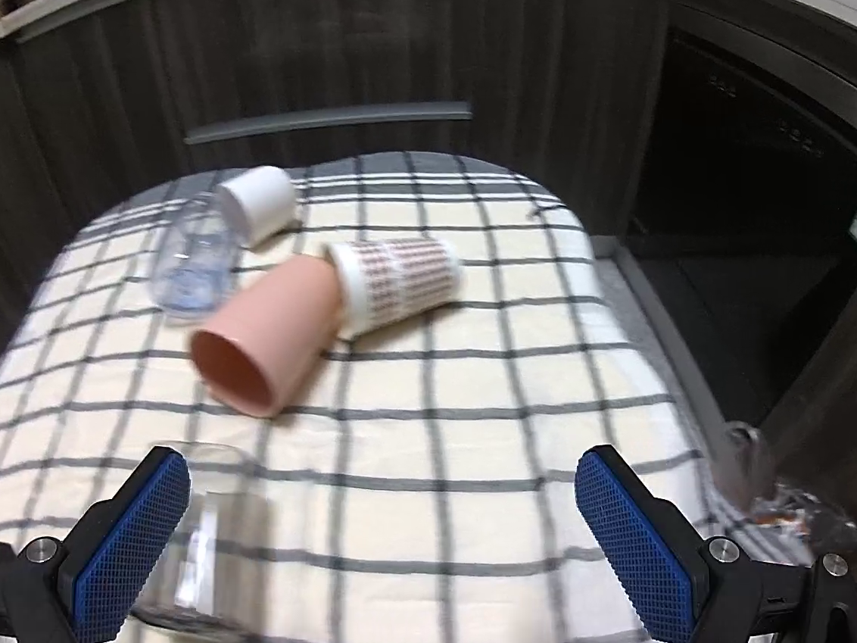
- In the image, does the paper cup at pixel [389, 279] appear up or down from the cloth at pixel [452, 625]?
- Up.
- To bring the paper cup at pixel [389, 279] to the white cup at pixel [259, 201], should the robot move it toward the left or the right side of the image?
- Left.
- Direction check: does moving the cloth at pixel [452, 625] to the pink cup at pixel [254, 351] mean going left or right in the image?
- Left.
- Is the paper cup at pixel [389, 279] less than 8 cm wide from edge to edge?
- Yes.
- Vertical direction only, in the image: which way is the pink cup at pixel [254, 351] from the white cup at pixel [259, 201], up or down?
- Down.
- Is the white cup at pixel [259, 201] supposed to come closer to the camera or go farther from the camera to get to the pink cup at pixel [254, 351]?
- Closer.
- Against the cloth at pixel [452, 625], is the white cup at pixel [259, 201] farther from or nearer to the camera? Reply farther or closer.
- Farther.
